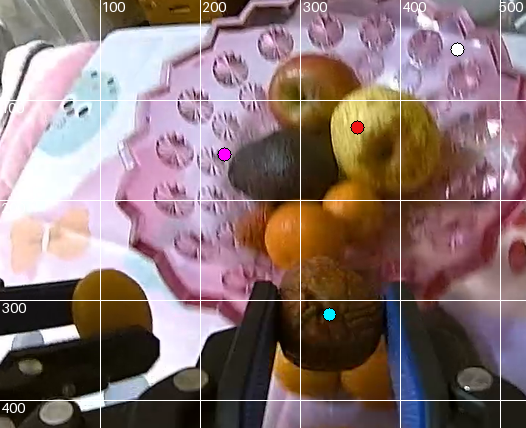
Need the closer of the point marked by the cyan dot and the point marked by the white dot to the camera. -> The point marked by the cyan dot
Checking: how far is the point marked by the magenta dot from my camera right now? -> 35 cm
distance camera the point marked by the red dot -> 26 cm
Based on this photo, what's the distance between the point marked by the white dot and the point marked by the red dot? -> 11 cm
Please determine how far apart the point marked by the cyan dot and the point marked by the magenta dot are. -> 25 cm
